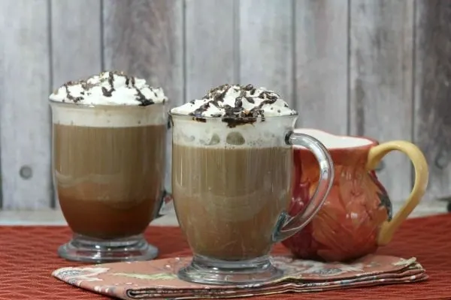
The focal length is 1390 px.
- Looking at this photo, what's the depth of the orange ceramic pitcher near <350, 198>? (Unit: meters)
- It's 1.138 meters away.
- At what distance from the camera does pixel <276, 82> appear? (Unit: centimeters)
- It's roughly 147.9 centimeters from the lens.
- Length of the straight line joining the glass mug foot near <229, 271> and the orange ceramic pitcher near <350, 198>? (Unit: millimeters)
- They're about 130 millimeters apart.
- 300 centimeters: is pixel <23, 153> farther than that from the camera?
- no
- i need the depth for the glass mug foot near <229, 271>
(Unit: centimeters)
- Somewhere near 107.5 centimeters.
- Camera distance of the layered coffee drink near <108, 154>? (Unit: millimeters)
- Close to 1146 millimeters.
